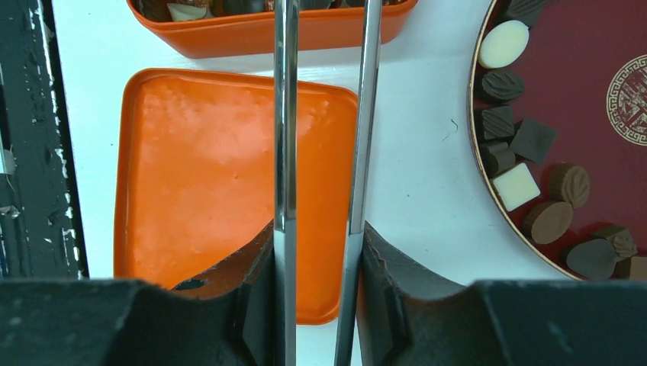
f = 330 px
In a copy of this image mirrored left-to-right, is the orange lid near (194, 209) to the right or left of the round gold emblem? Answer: right
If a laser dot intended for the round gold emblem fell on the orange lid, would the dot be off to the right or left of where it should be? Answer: left
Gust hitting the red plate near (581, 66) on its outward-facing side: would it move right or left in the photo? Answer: left
